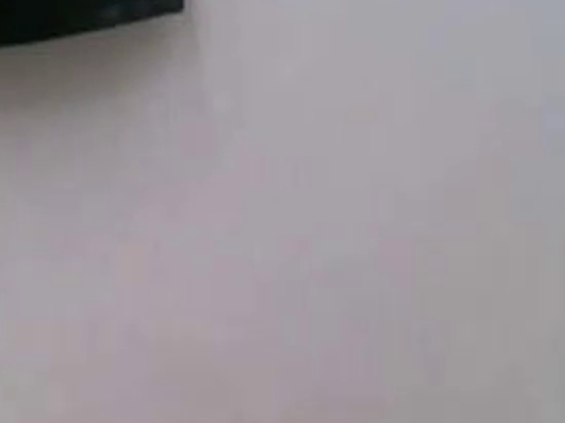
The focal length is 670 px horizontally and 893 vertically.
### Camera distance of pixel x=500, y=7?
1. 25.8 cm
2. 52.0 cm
2

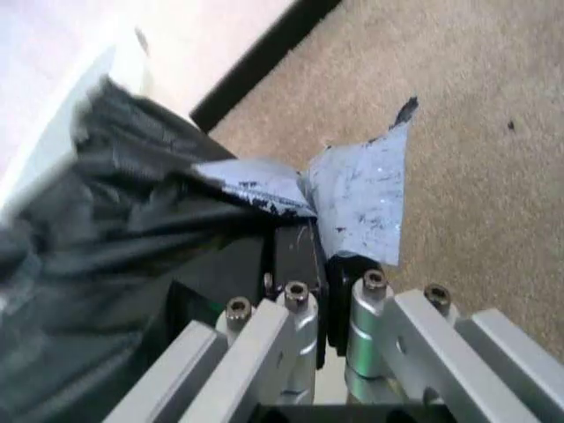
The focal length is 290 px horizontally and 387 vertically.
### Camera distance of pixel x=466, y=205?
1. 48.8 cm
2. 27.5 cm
2

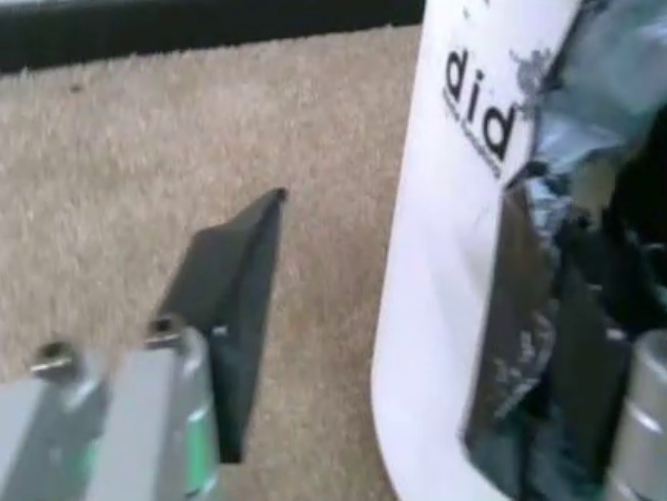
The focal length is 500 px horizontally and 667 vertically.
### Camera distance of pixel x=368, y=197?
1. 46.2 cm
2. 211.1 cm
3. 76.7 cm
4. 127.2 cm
1

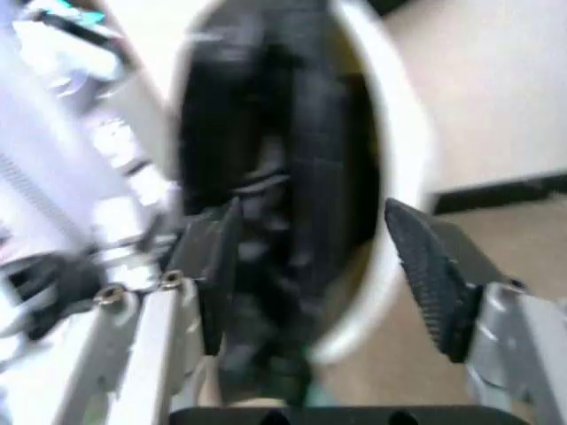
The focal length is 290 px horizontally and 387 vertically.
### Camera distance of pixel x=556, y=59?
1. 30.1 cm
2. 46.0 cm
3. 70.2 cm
2

